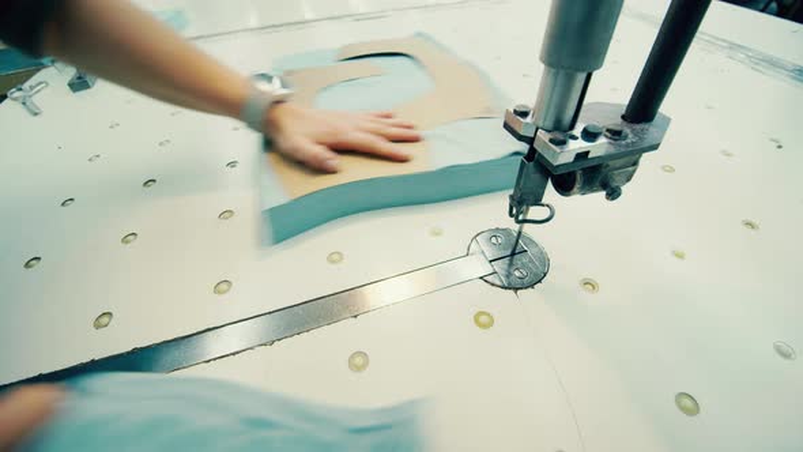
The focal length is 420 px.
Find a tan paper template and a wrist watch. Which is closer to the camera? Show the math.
Tan paper template: pixel (418, 110), depth ≈ 48.7 cm
Wrist watch: pixel (263, 98), depth ≈ 42.1 cm
Comparison: 42.1 < 48.7
Closer: wrist watch
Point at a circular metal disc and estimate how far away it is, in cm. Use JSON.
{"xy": [511, 260], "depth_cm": 38.1}
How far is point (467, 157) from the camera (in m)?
0.420
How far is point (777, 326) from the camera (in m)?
0.335
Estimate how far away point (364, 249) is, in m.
0.397
